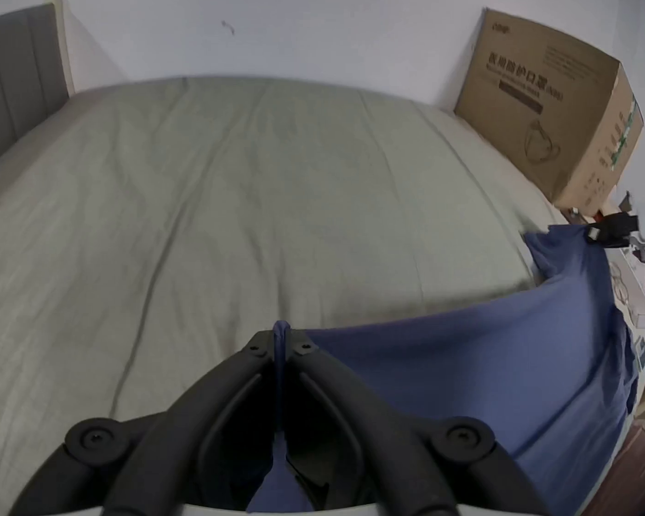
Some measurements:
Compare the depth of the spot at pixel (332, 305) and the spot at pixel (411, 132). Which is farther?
the spot at pixel (411, 132)
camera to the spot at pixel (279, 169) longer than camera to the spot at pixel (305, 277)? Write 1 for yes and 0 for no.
1
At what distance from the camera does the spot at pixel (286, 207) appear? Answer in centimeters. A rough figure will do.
approximately 31 cm
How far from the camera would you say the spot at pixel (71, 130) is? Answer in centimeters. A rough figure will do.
approximately 33 cm
